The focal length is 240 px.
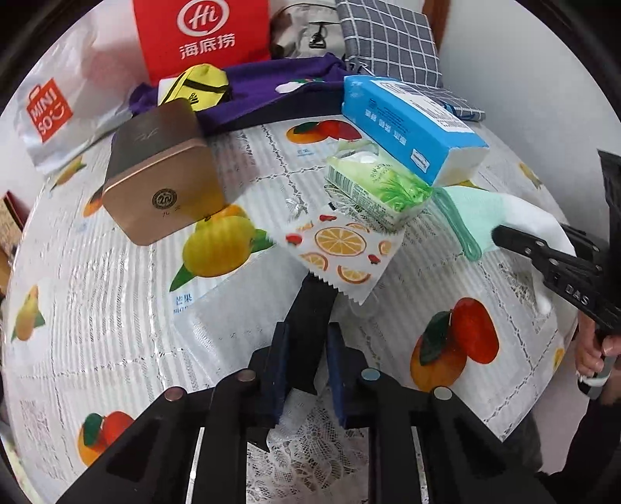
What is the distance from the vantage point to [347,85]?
209 mm

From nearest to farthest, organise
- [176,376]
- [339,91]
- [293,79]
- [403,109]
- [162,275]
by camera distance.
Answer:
[176,376], [162,275], [403,109], [339,91], [293,79]

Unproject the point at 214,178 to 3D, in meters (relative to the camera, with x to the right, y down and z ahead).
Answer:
(-0.062, -0.062, 0.146)

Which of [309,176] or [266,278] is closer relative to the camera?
[266,278]

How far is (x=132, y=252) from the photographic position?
151 mm

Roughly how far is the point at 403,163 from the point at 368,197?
8.8 centimetres

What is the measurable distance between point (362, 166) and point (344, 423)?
166 millimetres

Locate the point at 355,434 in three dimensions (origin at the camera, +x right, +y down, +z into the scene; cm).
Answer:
(2.7, 9.0, 10.5)

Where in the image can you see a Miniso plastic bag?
(51, 113)

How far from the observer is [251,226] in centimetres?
16.5

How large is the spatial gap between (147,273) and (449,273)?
0.22 meters

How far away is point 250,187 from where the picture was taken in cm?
18.4

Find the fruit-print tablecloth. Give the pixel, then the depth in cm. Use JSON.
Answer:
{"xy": [117, 302], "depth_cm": 13.1}

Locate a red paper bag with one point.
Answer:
(202, 35)

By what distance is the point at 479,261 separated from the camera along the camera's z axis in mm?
161

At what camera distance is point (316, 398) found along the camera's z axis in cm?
11.5

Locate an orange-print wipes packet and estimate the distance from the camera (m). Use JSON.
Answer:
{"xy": [342, 252], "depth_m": 0.140}

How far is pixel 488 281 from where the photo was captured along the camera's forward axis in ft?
0.50

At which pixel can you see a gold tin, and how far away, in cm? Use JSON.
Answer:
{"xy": [163, 185], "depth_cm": 12.6}

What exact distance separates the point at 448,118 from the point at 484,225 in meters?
0.11

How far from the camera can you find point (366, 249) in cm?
14.3

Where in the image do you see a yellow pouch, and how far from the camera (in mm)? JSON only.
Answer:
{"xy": [198, 83], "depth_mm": 207}

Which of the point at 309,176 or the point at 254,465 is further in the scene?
the point at 309,176
